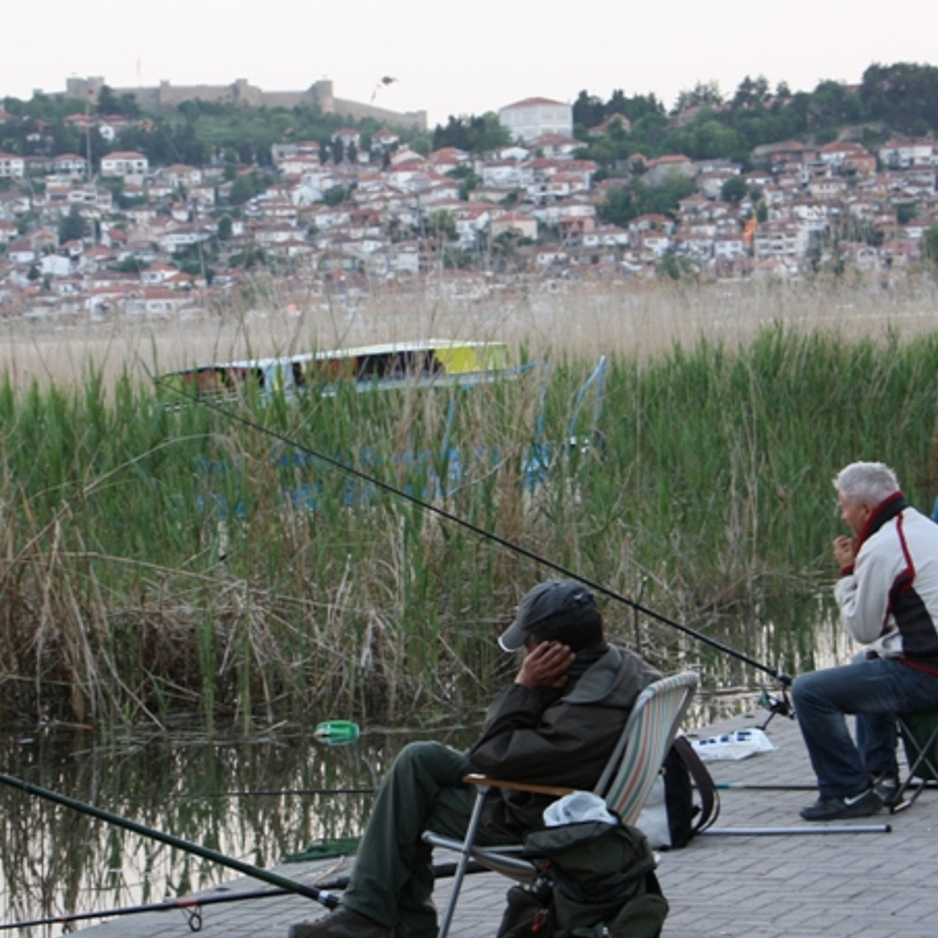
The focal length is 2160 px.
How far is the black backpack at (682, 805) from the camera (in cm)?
734.0
